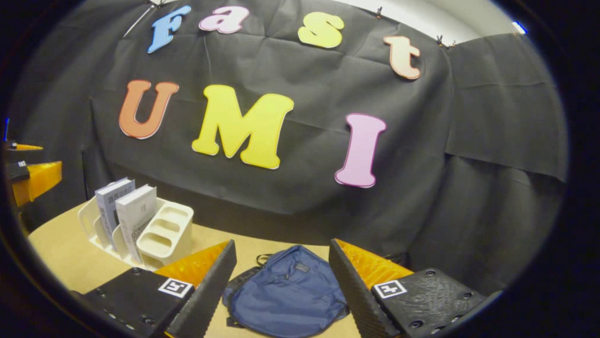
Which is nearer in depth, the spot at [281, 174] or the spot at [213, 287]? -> spot at [213, 287]
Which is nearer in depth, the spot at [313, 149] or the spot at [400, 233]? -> spot at [313, 149]
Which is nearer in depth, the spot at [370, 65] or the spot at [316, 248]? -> spot at [370, 65]
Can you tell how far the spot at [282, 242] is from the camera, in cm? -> 74.9
